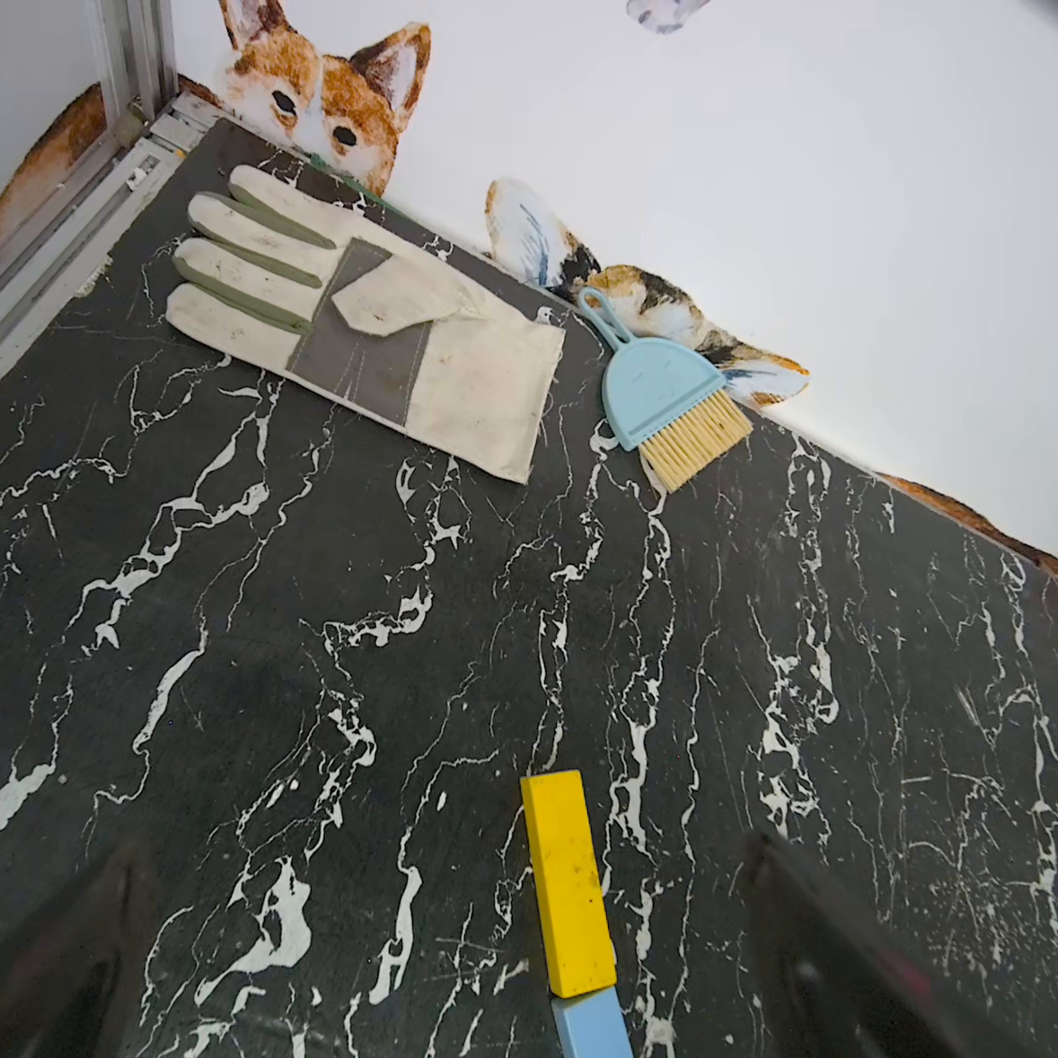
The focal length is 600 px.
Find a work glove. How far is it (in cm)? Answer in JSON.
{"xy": [306, 289], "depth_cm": 38.7}
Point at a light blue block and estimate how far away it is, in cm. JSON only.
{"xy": [588, 1019], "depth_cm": 27.5}
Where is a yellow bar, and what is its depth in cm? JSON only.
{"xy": [558, 824], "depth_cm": 30.4}
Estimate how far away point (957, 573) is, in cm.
49.0
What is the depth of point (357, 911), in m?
0.28
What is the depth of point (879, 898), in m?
0.36
